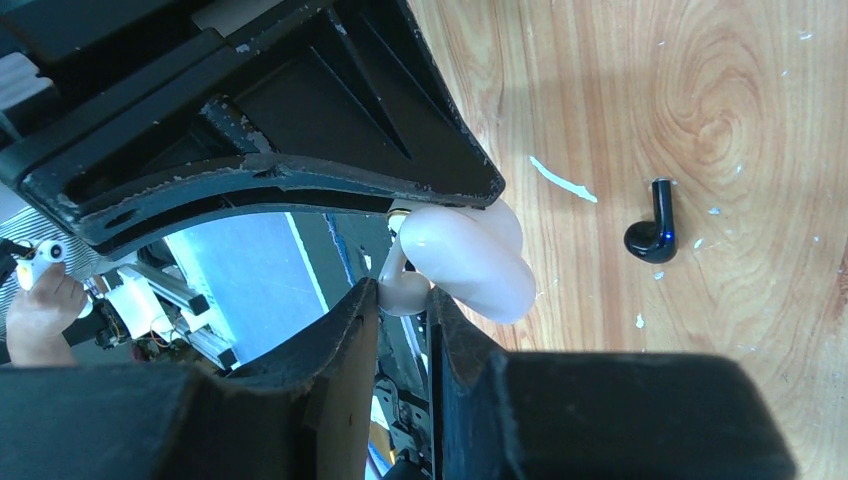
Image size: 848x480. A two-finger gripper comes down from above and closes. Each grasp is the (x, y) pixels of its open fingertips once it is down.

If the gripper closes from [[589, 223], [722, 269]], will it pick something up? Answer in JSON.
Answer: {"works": false, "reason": "blocked"}

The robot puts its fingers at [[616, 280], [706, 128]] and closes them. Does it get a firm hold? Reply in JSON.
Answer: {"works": true}

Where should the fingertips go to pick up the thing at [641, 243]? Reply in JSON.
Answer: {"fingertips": [[622, 288], [709, 121]]}

